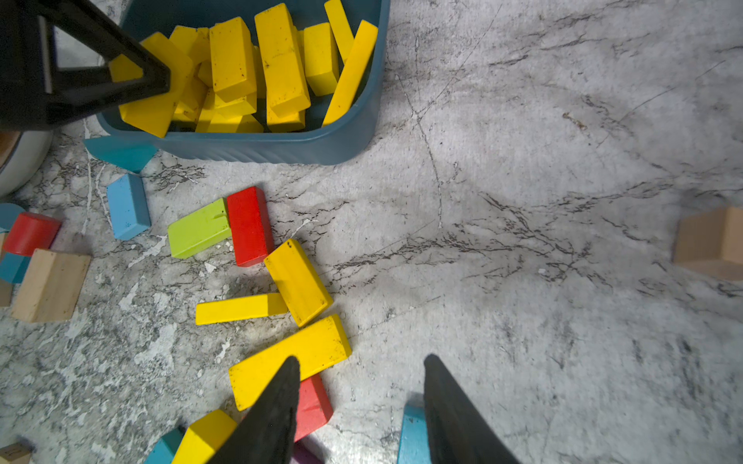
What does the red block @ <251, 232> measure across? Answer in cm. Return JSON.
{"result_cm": 3.2}

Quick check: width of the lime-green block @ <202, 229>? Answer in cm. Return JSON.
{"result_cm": 3.3}

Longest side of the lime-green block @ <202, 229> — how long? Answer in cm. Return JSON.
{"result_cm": 5.9}

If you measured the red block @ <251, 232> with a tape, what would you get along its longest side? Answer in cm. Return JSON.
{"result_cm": 6.2}

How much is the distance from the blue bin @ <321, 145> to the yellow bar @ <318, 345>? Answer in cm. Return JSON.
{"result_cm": 13.2}

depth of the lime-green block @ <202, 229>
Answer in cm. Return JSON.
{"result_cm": 23.0}

